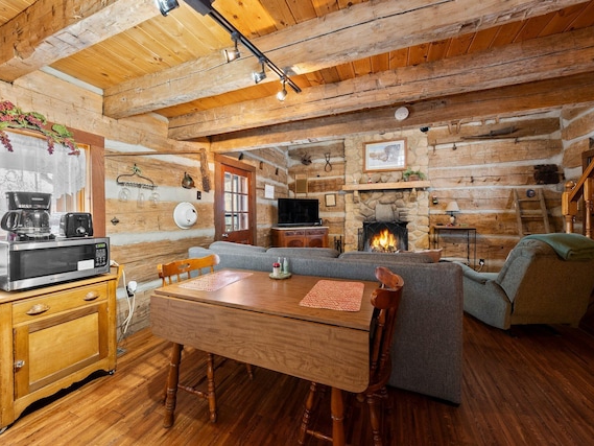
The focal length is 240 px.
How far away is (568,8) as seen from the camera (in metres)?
1.37

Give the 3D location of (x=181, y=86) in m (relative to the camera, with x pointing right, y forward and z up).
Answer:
(-0.91, 1.91, 1.08)

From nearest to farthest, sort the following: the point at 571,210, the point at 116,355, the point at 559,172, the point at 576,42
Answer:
the point at 576,42 → the point at 116,355 → the point at 571,210 → the point at 559,172

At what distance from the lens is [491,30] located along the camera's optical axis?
5.05 ft

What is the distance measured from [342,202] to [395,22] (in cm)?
413

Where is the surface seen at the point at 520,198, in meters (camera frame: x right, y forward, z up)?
(3.95, 4.11, 0.42)

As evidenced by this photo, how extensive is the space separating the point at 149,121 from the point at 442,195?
16.0 feet

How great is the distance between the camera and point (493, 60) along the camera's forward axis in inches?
66.4

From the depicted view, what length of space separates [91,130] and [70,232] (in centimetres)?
102

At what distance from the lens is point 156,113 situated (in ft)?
9.08

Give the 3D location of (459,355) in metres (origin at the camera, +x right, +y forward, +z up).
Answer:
(1.00, 1.43, -0.81)

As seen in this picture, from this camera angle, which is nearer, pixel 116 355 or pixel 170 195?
pixel 116 355

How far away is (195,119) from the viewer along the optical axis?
2778 mm

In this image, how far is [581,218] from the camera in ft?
10.5

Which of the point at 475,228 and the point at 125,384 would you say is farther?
the point at 475,228

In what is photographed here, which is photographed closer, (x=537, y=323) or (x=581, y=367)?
(x=581, y=367)

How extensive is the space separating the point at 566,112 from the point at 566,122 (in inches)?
6.2

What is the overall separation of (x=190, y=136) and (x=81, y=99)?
0.95m

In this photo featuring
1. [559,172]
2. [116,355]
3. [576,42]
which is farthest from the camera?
[559,172]

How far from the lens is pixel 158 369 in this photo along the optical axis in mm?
1918

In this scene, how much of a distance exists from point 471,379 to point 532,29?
7.95ft

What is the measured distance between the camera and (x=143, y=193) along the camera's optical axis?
8.50ft

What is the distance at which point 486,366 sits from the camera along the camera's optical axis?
184cm
